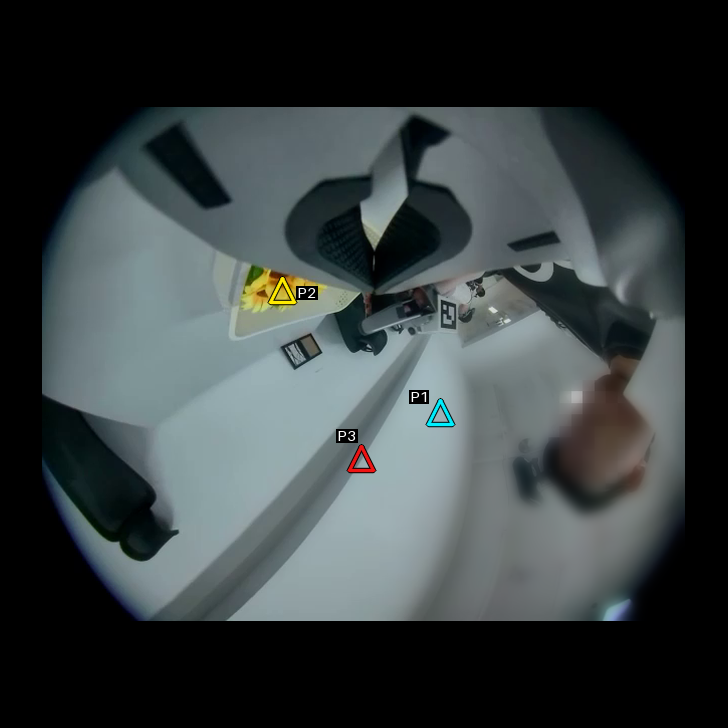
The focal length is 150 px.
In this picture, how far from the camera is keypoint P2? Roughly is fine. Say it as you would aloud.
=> Sixteen centimetres.
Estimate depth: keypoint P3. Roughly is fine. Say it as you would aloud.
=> Seventy centimetres.
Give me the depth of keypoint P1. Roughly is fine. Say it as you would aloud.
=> One hundred forty-three centimetres.
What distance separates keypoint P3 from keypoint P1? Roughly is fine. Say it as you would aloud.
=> One hundred six centimetres.
